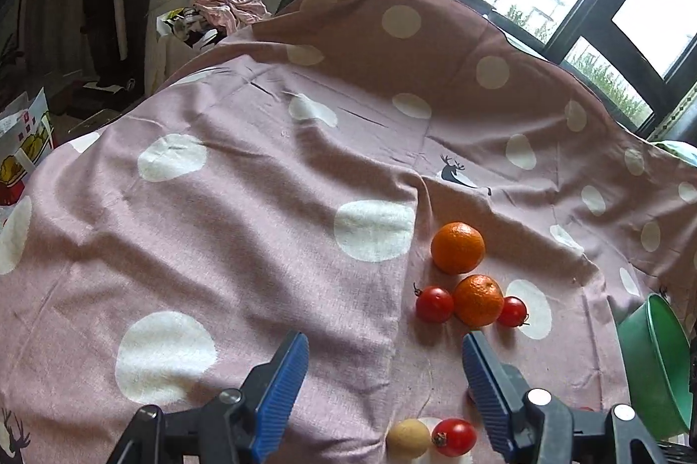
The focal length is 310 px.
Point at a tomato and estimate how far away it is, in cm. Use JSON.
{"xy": [454, 438], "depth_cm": 16.3}
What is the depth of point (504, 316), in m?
0.257
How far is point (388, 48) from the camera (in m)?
0.436
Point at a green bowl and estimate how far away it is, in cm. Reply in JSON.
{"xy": [647, 339], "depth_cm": 23.9}
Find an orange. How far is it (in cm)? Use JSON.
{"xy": [457, 247], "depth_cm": 24.8}
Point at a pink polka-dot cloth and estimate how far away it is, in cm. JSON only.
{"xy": [285, 184], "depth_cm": 24.0}
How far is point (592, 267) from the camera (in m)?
0.343
